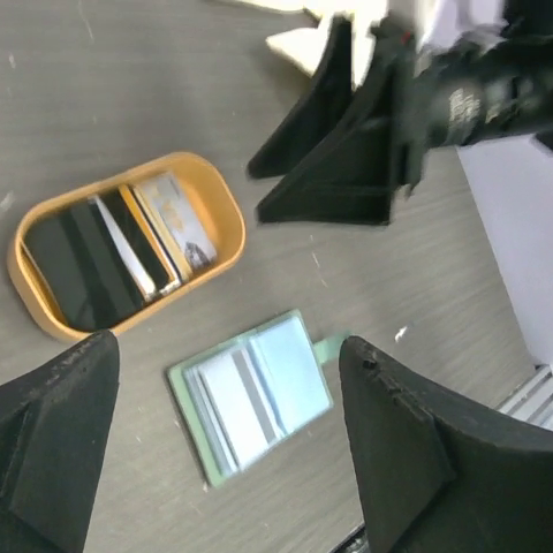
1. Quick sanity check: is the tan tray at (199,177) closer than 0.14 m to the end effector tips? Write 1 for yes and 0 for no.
0
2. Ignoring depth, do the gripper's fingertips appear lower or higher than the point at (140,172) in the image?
lower
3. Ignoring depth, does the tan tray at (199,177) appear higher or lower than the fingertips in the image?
higher
